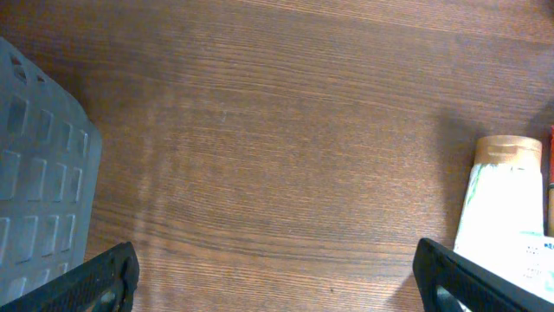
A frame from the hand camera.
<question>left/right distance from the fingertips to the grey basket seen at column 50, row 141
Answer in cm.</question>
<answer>left by 16.3</answer>
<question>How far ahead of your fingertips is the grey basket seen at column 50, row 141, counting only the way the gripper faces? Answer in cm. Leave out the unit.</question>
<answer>11.3</answer>
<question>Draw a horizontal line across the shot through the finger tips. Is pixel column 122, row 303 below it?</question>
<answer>yes</answer>
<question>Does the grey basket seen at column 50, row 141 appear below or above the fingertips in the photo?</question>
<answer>above</answer>
